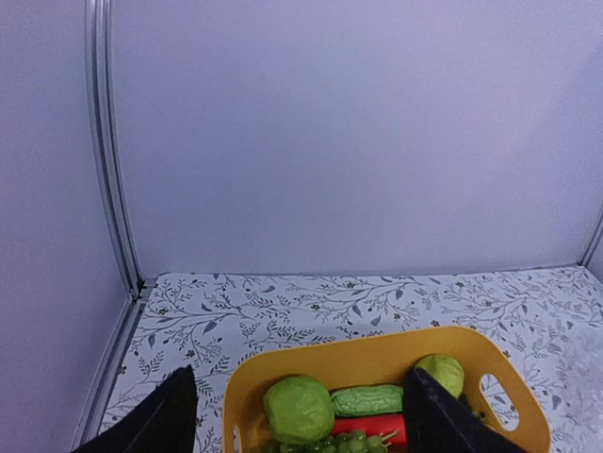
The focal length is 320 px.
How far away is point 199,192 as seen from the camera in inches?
20.40

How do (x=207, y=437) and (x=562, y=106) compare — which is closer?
(x=207, y=437)

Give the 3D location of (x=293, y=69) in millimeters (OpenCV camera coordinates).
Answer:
(-8, -226, 439)

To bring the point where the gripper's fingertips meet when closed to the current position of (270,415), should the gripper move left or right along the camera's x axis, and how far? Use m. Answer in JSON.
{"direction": "left", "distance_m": 0.028}

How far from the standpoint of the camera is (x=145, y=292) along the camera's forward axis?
54.9 cm

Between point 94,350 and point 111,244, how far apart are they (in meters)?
0.189

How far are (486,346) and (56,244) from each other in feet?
1.813

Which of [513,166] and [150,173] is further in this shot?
[513,166]

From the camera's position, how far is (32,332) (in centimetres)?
26.3

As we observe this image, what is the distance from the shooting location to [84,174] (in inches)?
15.94

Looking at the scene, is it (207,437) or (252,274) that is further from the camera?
(252,274)

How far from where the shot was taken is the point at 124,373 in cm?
37.6

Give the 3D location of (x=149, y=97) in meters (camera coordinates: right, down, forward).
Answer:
(-0.230, -0.192, 0.433)

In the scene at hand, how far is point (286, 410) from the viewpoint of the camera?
10.69 inches

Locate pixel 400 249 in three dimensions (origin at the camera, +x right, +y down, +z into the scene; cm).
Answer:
(20.0, 5.3, 60.9)

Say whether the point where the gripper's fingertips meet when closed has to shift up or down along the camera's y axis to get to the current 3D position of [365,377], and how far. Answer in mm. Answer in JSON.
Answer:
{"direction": "down", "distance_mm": 135}

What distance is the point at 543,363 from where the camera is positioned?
0.406m

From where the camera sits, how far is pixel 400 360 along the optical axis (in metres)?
0.352

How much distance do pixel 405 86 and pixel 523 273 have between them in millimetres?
536

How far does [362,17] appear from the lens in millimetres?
407

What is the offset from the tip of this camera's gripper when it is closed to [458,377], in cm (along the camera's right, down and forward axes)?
(18.3, 12.7, 21.7)

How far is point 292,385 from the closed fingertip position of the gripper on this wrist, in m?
0.230

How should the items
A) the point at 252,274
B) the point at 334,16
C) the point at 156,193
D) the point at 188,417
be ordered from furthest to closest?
1. the point at 252,274
2. the point at 156,193
3. the point at 334,16
4. the point at 188,417

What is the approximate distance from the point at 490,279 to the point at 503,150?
0.284 meters

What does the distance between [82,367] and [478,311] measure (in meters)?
0.678

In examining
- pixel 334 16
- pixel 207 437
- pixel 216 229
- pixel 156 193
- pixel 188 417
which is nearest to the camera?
pixel 188 417

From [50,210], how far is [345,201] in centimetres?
45.4
